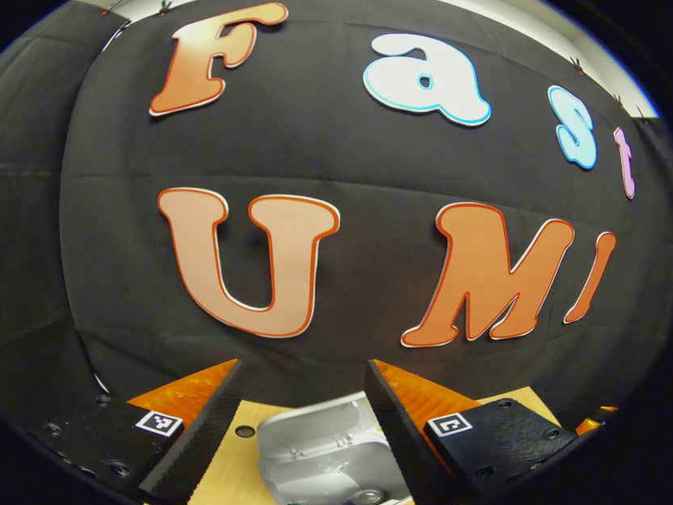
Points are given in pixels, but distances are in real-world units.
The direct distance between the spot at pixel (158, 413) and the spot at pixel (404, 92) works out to 521 millimetres.
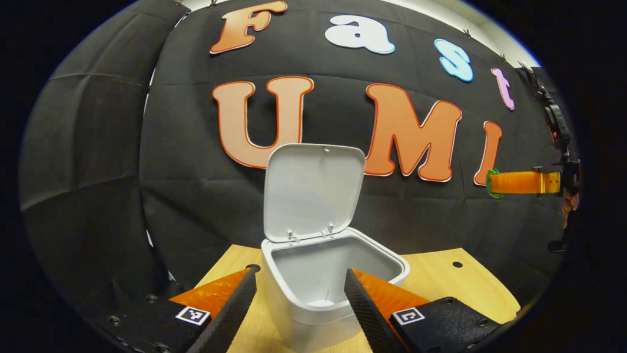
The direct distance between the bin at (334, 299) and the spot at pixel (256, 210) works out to 455 millimetres.
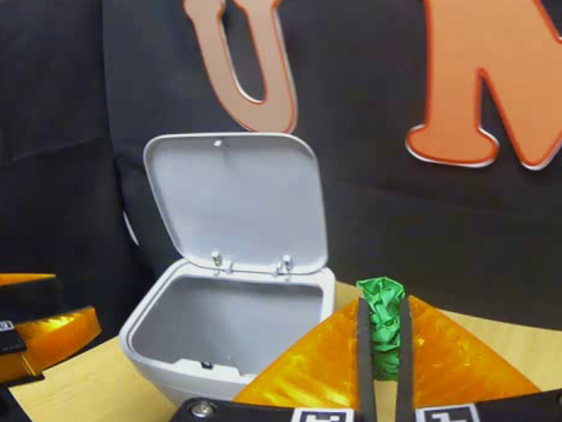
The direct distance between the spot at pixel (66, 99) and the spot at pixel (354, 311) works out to 948 millimetres.
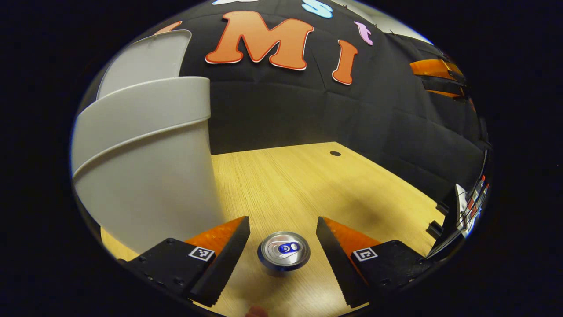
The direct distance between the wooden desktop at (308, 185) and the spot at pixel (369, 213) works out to 219 millimetres.
